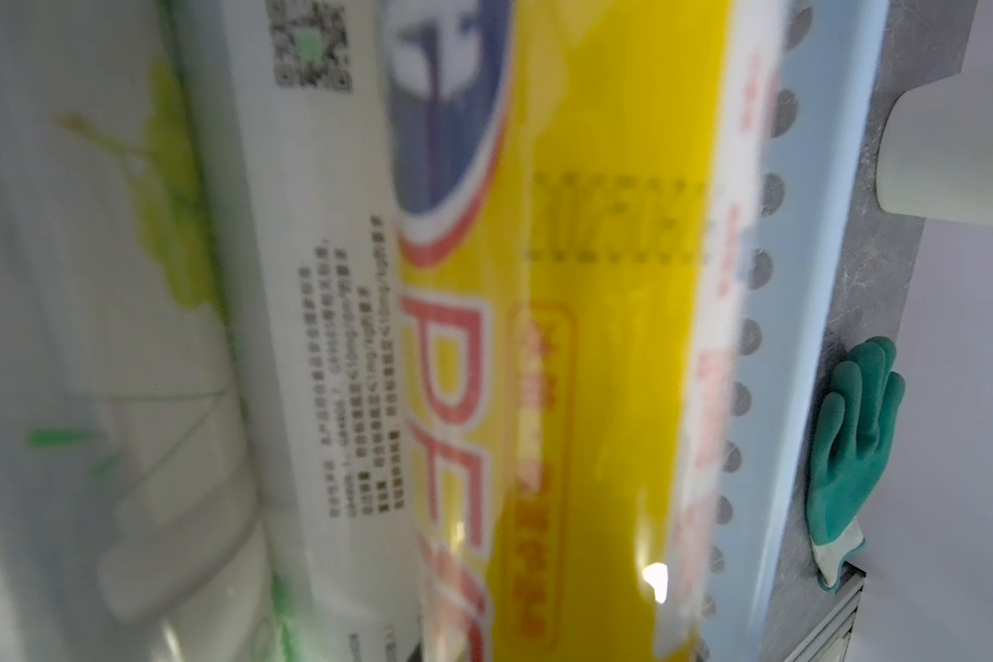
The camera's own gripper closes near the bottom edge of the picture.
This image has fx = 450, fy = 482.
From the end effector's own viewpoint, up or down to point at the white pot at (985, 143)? up
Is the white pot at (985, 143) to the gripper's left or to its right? right
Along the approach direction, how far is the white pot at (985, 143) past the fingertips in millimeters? 202 mm
